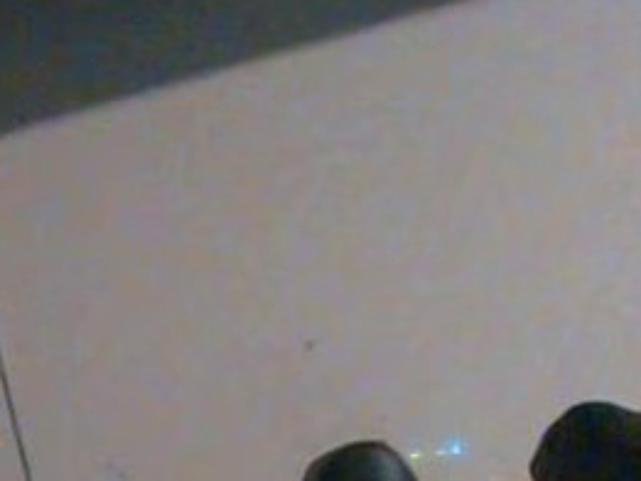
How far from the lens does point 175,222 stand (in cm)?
65.6

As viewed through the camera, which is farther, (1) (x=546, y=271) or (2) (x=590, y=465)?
(1) (x=546, y=271)

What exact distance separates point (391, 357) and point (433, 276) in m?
0.058

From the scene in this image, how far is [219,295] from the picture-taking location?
2.141 feet

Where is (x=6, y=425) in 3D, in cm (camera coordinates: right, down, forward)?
(-21.0, 12.3, 64.0)

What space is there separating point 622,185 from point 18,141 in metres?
0.387

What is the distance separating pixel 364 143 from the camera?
0.665 metres

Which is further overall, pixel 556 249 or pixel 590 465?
pixel 556 249

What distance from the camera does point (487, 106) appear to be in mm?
670

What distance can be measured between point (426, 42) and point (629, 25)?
4.83 inches

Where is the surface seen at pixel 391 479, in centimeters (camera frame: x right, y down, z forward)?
(4.4, 14.9, 62.4)

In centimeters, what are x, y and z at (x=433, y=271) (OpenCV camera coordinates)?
(6.9, 2.1, 65.9)

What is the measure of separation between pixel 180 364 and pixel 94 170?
0.141m

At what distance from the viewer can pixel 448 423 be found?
65.0 cm

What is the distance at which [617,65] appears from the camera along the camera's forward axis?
0.675 m

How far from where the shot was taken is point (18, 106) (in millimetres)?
660

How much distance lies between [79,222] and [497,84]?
28.0cm

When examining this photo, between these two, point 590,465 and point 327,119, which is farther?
point 327,119

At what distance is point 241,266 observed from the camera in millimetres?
655

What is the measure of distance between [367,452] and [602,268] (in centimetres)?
18.6

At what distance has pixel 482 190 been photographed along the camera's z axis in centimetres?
66.5
